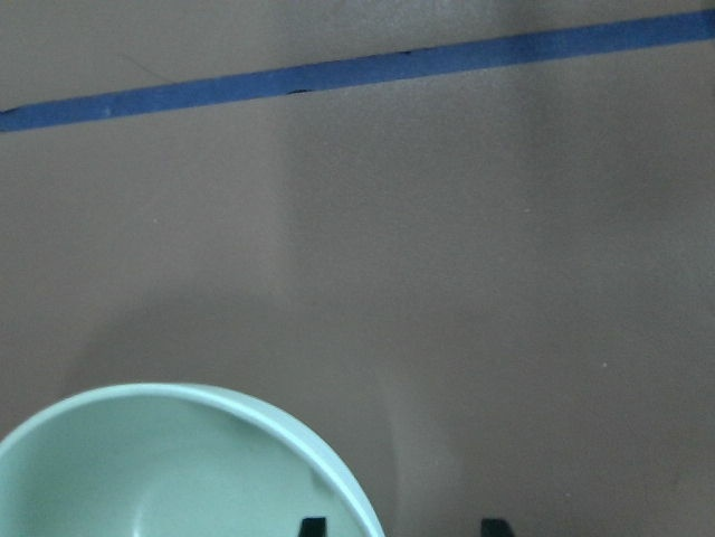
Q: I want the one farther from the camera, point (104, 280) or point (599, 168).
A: point (104, 280)
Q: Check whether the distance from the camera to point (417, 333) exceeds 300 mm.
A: no
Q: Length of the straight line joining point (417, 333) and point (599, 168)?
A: about 84 mm
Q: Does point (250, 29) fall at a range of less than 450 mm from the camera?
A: yes
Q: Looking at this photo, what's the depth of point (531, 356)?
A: about 177 mm
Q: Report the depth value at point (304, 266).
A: about 190 mm
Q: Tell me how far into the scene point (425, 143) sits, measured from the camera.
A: about 183 mm
